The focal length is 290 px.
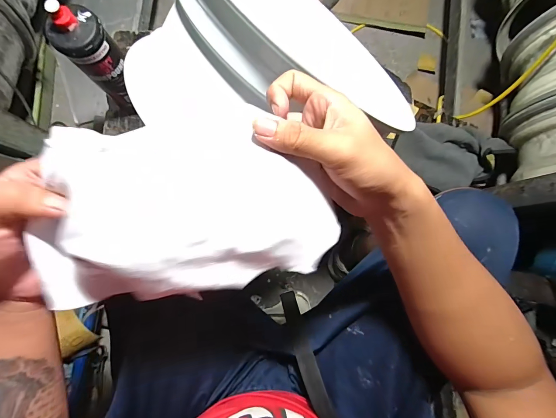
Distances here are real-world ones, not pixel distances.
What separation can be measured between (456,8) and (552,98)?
0.436 metres

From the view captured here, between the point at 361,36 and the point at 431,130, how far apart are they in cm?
49.1

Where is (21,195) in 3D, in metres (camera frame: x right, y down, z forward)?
(-0.157, -0.008, 0.178)

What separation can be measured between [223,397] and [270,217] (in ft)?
1.067

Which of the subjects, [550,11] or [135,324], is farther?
[550,11]

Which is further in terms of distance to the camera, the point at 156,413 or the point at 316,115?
the point at 156,413

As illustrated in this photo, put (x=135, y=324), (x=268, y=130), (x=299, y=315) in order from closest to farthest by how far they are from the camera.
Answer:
(x=268, y=130)
(x=135, y=324)
(x=299, y=315)

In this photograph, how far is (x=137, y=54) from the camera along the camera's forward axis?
0.410m

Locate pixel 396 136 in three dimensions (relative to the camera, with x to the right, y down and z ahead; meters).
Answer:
(0.274, -0.168, 0.661)

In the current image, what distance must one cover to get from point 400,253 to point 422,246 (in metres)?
0.020

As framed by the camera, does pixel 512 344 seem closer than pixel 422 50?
Yes

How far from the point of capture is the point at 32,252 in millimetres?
199

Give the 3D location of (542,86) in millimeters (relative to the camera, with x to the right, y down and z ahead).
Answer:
(523, -242, 563)

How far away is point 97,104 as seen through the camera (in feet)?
2.838

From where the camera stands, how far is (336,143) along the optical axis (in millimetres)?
198

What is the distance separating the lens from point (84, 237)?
18.6cm

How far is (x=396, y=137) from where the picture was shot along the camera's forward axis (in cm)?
66.2

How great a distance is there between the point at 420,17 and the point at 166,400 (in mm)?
1204

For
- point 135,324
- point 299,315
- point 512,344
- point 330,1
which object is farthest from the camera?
point 330,1

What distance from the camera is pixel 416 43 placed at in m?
0.945

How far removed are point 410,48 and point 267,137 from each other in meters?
0.985

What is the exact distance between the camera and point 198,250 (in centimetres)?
21.2

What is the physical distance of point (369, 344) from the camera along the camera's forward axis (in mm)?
365
